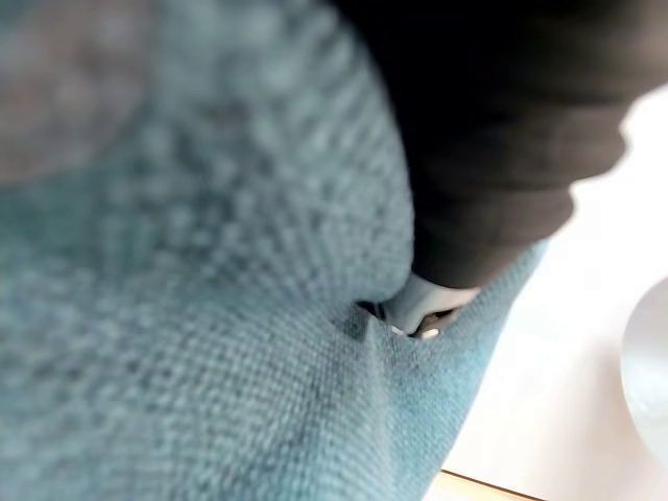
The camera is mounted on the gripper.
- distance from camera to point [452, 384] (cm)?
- 11.8 centimeters
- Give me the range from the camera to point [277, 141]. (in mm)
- 54 millimeters
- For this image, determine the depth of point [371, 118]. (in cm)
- 6.0 centimeters
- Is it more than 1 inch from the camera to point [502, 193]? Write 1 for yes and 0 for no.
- 1
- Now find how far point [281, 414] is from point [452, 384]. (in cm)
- 6.9 centimeters
